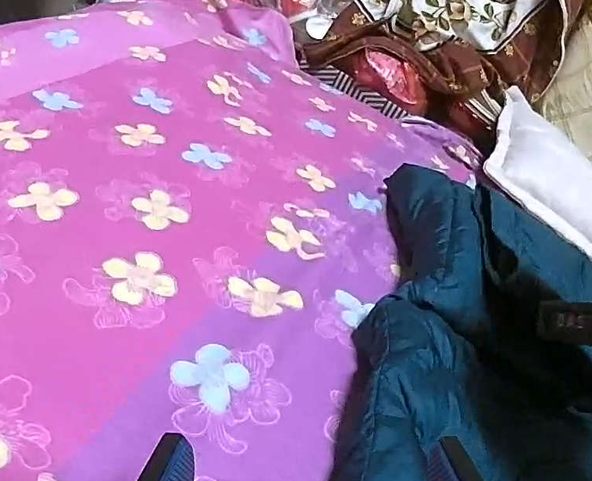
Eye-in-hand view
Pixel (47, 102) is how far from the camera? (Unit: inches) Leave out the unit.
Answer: 13.8
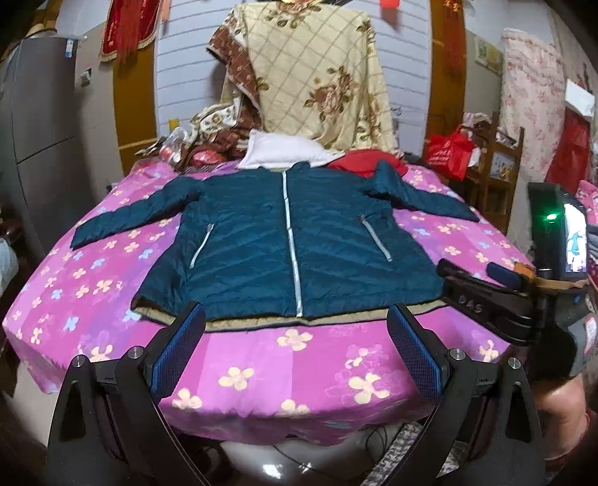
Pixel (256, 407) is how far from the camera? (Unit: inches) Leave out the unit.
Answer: 8.2
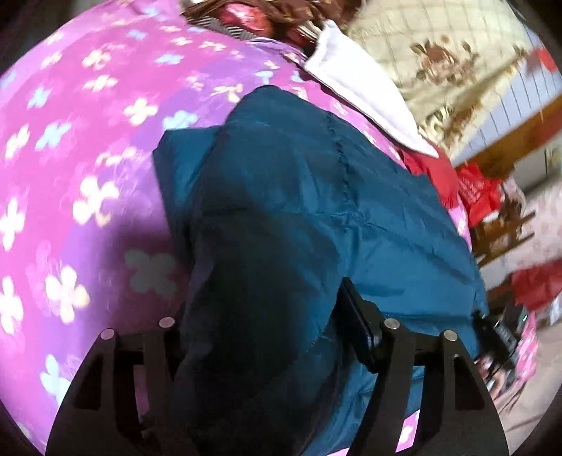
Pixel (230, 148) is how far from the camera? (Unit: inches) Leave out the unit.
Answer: 5.0
